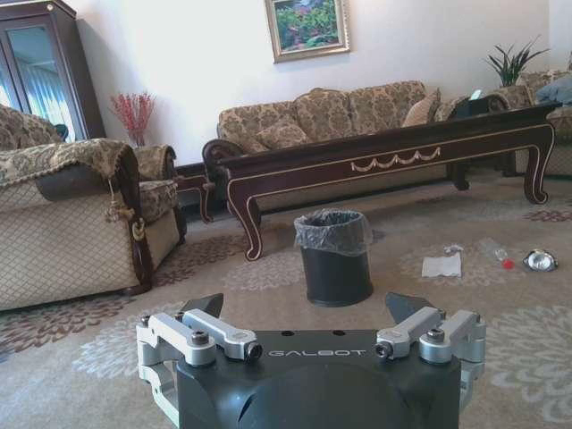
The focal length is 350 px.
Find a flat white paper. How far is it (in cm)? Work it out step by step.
Pixel: (441, 264)
Edge pixels: (423, 265), (461, 265)
Size in the image = 461 − 423 = 38 px
Real size ≈ 12.8 cm
Depth = focal length × real size / size in the image = 350 × 12.8 / 38 = 117.9 cm
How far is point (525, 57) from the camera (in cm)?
338.2
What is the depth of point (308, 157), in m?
1.66
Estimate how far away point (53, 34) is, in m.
2.92
